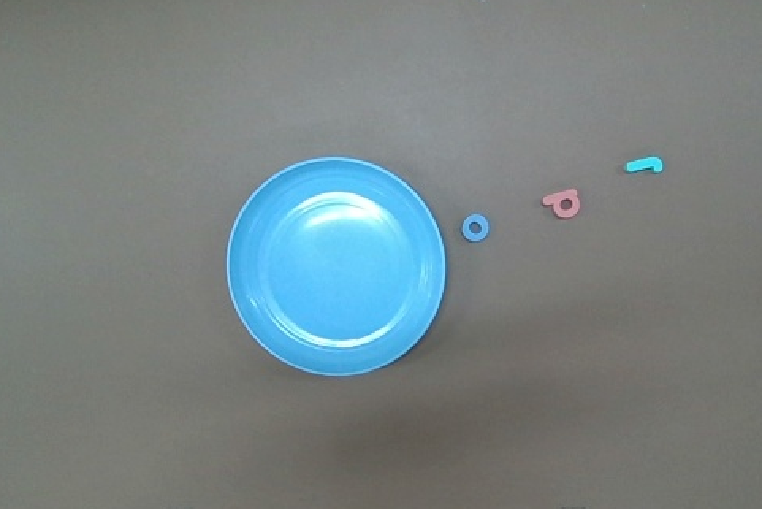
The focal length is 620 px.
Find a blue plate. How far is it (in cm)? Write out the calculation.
Pixel: (335, 251)
Endpoints: (335, 157), (335, 375)
Size in the image = 375 - 157 = 218 px
Real size ≈ 19.8 cm
Distance = focal length * real size / size in the image = 620 * 19.8 / 218 = 56.3 cm
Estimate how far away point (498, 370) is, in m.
0.59
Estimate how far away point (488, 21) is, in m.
0.55
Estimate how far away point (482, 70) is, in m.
0.56
